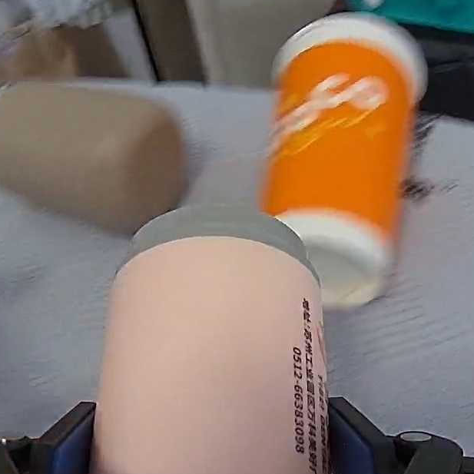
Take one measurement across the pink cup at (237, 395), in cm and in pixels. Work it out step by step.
Real span: about 5.1 cm
Edge pixels: (98, 400), (326, 393)
Span in pixels = sqrt((326 - 98)^2 + (400 - 393)^2) = 228 px
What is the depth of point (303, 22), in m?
0.93
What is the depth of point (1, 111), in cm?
30.5
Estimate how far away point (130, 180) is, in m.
0.28
